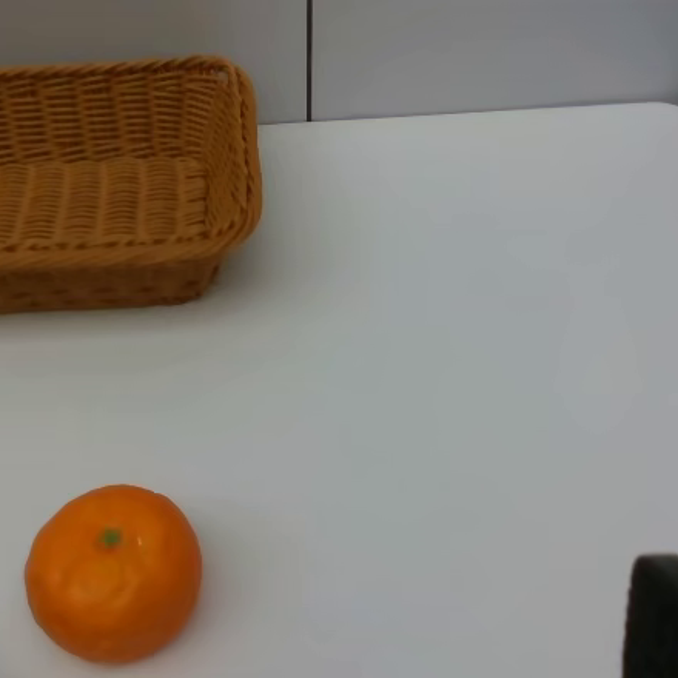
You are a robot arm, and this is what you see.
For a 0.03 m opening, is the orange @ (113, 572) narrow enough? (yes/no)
No
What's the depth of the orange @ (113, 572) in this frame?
About 37.1 cm
